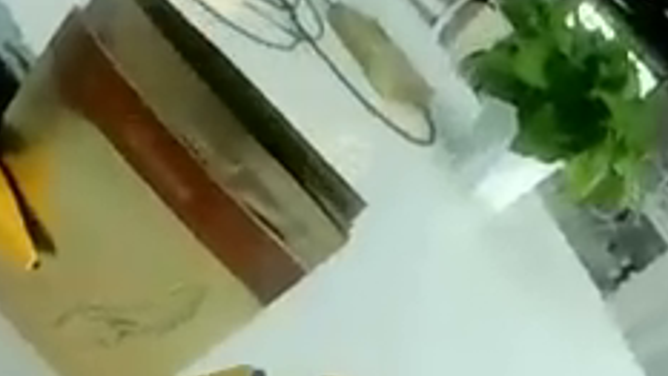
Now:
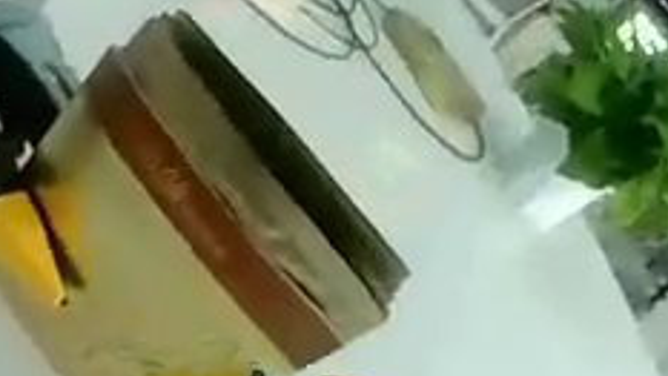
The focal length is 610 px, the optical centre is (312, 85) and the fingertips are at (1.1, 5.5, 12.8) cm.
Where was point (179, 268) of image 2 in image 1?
[146, 220]
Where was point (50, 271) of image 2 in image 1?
[21, 235]
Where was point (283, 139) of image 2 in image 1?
[241, 87]
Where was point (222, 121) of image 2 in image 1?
[183, 69]
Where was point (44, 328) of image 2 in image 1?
[15, 300]
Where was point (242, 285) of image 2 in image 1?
[207, 226]
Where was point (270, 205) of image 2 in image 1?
[232, 143]
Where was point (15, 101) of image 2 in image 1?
out of view
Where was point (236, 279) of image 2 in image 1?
[202, 221]
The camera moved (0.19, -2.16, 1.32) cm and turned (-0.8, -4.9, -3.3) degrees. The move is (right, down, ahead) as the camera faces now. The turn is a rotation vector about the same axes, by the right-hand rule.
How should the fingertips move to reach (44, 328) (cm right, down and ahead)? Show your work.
Same point in image 1: (15, 300)
Lens distortion: too large to triangulate
Depth: about 24.4 cm
Right of the camera: about -12.3 cm
Down from the camera: about 11.1 cm
From the fingertips = (right, down, depth) - fingertips = (-12.3, 11.1, 24.4) - (1.1, 5.5, 12.8) = (-13.4, 5.6, 11.6) cm
Between the fingers? no
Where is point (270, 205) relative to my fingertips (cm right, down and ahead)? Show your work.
Same point in image 1: (232, 143)
Lens distortion: small
With the camera's turn undone = (232, 143) rotated by (0.8, 4.9, 3.3) degrees = (282, 131)
Disparity in y = 131 - 205 = -74 px
Pixels from centre = 131 - 85 = 46 px
Depth = (focal length * move down - pixels from centre * move ahead) / disparity = (610 * (-2.16) - 46 * 1.32) / (-74) = (-1317.6 - 60.72) / (-74) = -1378.32 / (-74) = 18.6 cm
Right of the camera = (x - centre x) * depth / focal length = (270 - 312) * 18.6 / 610 = -1.3 cm
Down from the camera = (y - centre y) * depth / focal length = (205 - 85) * 18.6 / 610 = 3.7 cm
From the fingertips = (right, down, depth) - fingertips = (-1.3, 3.7, 18.6) - (1.1, 5.5, 12.8) = (-2.4, -1.8, 5.8) cm
Between the fingers? no
